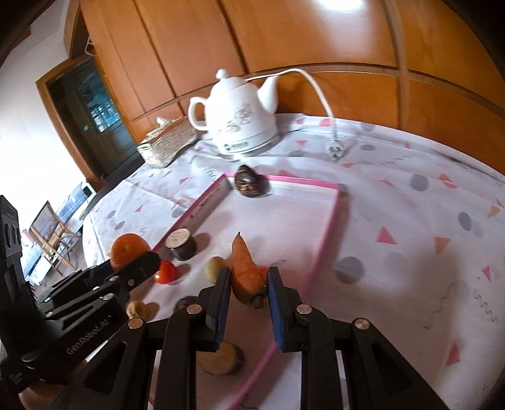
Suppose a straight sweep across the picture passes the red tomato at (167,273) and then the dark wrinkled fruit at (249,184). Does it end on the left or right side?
right
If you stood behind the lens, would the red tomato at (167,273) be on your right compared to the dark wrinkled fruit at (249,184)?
no
